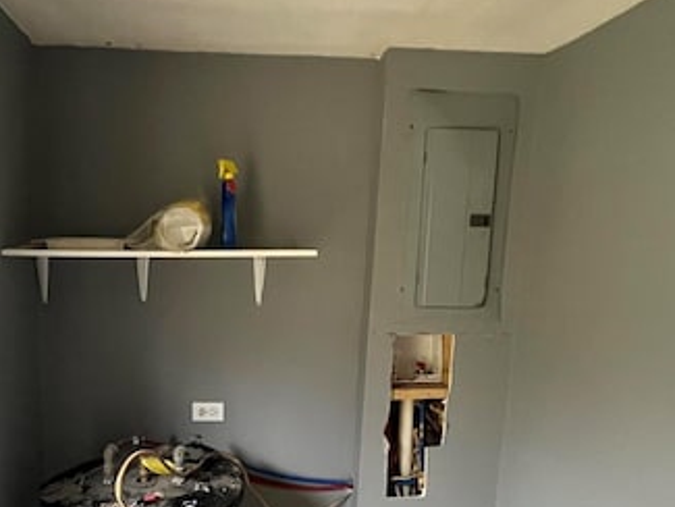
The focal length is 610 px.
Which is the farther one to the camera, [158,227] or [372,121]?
[372,121]

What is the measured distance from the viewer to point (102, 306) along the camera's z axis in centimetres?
211

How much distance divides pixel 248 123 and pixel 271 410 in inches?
41.2

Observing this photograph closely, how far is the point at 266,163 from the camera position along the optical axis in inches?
88.2

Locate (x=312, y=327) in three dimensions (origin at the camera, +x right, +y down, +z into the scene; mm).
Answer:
(-100, 284, 2288)

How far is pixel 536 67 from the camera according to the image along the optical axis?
234 centimetres

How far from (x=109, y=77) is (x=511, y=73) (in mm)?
1385

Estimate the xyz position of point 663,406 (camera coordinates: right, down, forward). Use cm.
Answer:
(81, 39, 160)

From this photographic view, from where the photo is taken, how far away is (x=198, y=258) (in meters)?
2.15

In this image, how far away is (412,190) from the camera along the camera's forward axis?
2249 millimetres

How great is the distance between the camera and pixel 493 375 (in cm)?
235

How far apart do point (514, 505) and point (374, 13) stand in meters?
1.74

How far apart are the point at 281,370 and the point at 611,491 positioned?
3.72 feet

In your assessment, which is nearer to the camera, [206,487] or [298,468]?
[206,487]

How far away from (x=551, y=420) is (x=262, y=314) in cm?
106

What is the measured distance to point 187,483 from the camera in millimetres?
1673

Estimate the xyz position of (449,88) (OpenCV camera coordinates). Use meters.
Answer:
(0.37, -0.54, 2.27)

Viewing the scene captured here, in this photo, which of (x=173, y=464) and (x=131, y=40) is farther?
(x=131, y=40)

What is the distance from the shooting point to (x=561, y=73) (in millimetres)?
2206

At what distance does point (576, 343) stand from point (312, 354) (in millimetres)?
893

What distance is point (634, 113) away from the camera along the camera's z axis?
6.00 feet
